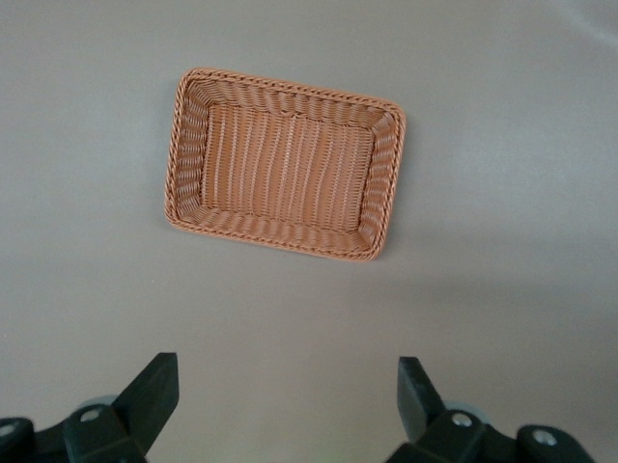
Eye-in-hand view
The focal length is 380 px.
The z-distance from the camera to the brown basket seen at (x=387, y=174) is 56.8 centimetres.
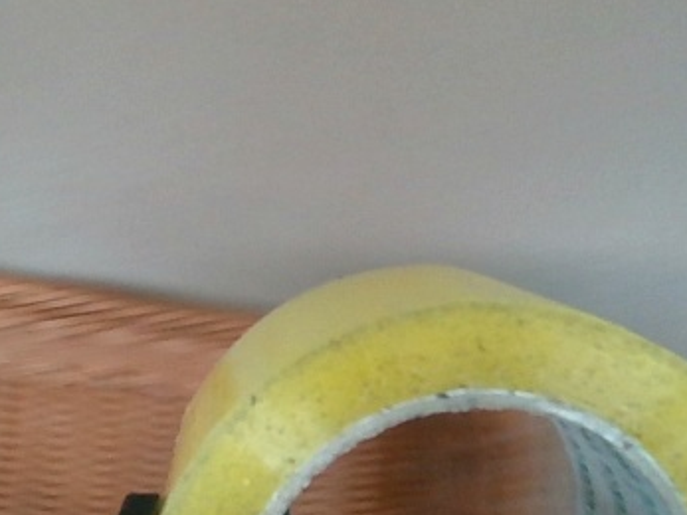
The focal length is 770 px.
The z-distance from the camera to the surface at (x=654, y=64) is 35.6 centimetres.
